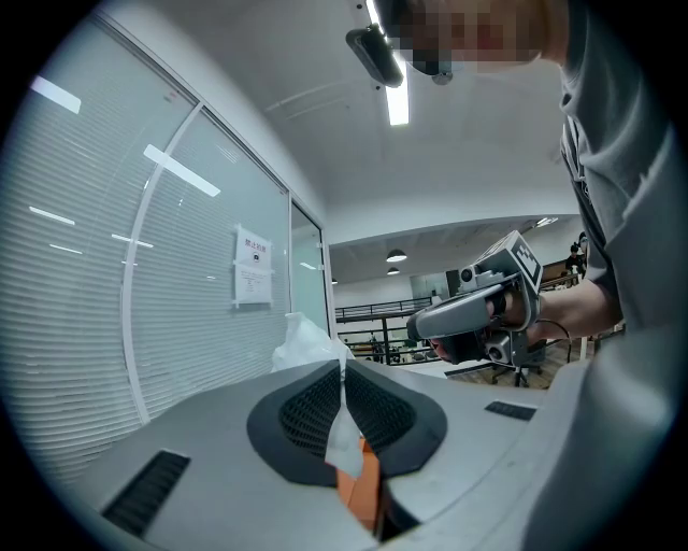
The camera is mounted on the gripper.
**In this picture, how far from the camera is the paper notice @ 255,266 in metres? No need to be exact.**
1.0 meters

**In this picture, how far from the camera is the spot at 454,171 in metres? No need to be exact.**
2.2 meters

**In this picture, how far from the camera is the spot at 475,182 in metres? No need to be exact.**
2.1 meters

